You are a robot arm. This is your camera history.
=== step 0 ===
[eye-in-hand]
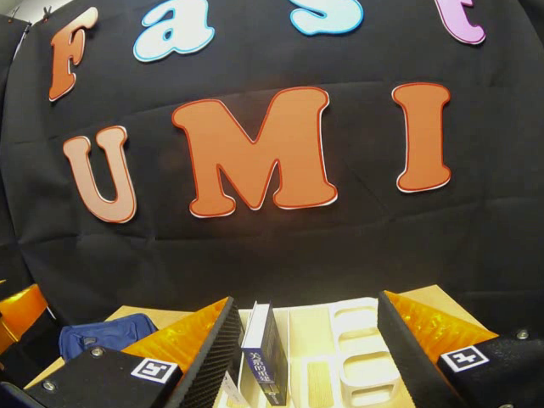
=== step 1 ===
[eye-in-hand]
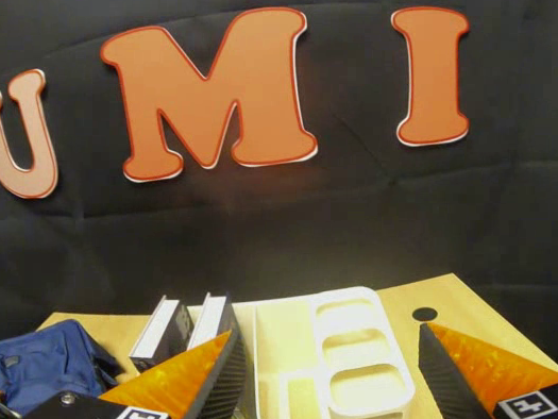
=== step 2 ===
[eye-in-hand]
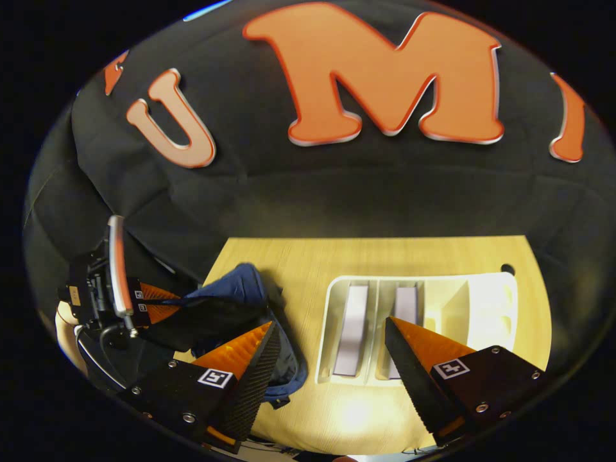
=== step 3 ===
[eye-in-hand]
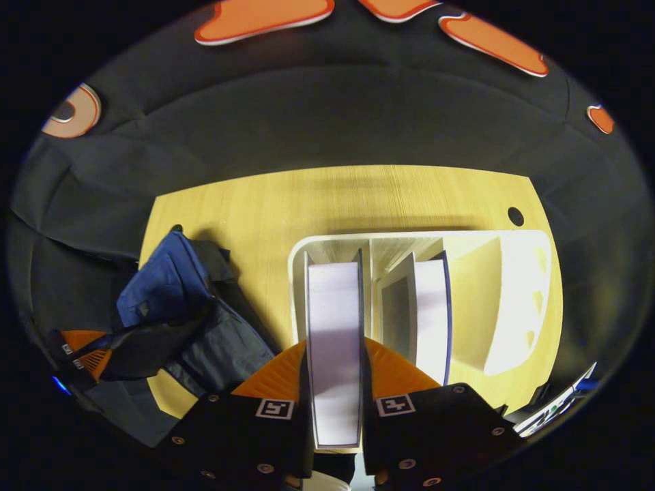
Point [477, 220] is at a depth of 0.41 m.
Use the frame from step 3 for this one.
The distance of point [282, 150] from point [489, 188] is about 0.50 m.
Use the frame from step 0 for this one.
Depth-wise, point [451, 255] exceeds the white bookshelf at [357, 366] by 0.34 m.
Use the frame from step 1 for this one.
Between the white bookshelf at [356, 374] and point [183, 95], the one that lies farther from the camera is point [183, 95].
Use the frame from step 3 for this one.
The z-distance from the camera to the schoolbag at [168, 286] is 0.33 m.
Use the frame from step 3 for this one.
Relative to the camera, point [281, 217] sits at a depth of 0.45 m.
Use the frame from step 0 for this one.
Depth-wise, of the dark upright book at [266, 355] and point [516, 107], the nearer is the dark upright book at [266, 355].
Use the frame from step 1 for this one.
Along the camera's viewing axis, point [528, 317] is 0.75 m out.
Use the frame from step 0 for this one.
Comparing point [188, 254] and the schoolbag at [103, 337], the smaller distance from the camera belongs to the schoolbag at [103, 337].
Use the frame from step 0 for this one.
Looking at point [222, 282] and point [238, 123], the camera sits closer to point [238, 123].
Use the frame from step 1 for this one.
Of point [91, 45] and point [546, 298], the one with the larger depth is point [546, 298].
